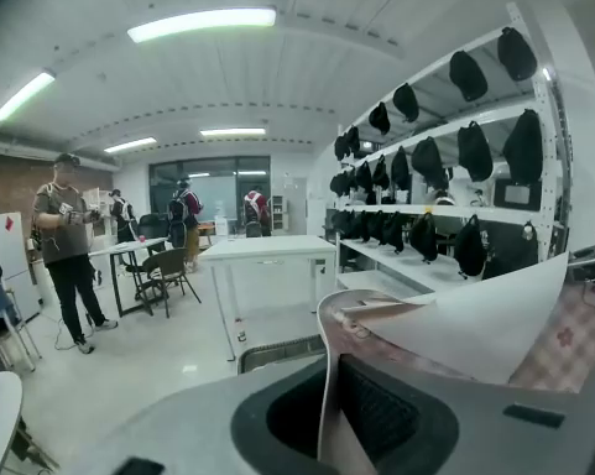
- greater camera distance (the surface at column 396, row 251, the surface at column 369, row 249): the surface at column 369, row 249
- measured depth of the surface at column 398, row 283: 1.79 m
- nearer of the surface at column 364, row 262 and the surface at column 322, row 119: the surface at column 364, row 262
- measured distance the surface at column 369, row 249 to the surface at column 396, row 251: 0.43 m
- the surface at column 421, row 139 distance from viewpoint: 0.84 m
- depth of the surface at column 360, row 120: 1.54 m
